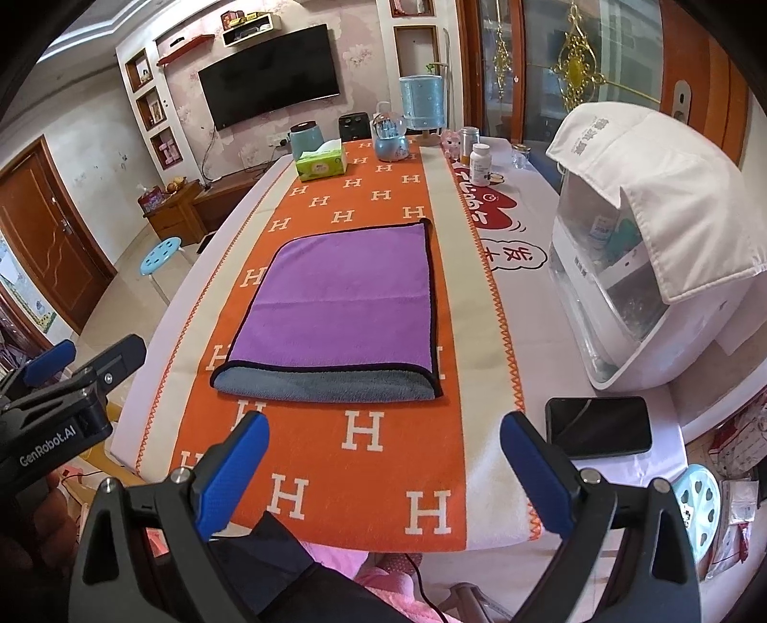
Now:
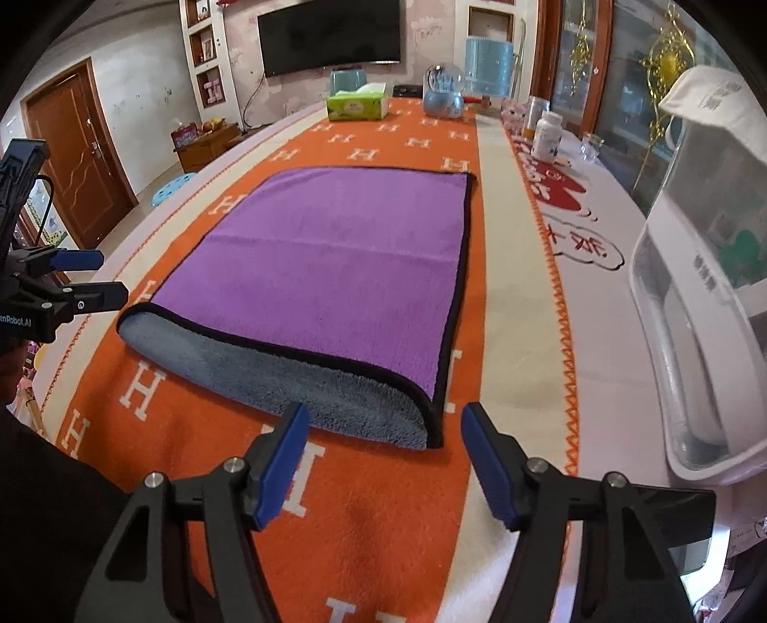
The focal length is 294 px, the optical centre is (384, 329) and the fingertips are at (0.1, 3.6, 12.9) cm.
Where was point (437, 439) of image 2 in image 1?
[439, 392]
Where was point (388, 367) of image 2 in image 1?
[405, 362]
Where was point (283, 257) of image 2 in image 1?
[320, 312]
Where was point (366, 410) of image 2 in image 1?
[400, 386]
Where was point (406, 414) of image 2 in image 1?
[420, 383]
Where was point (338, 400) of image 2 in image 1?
[384, 385]
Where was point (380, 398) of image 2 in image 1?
[405, 379]
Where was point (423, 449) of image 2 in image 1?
[433, 398]
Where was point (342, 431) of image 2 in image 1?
[390, 400]
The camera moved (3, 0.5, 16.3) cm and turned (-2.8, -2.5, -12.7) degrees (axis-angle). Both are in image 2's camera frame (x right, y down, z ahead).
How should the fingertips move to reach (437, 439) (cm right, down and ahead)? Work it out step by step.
Match in image 1: (439, 392)
Lens distortion: too large to triangulate
Depth ≈ 15.0 cm
Right of the camera ≈ 2.9 cm
Down from the camera ≈ 6.0 cm
From the fingertips = (right, down, depth) − fingertips = (2.9, 6.0, 15.0) − (0.1, 3.6, 12.9) = (2.8, 2.4, 2.1) cm
Between the fingers? no
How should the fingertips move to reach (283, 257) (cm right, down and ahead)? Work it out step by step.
Match in image 1: (320, 312)
Lens distortion: too large to triangulate
Depth ≈ 25.9 cm
Right of the camera ≈ -9.5 cm
Down from the camera ≈ -6.8 cm
From the fingertips = (right, down, depth) − fingertips = (-9.5, -6.8, 25.9) − (0.1, 3.6, 12.9) = (-9.6, -10.4, 13.0) cm
Between the fingers? no
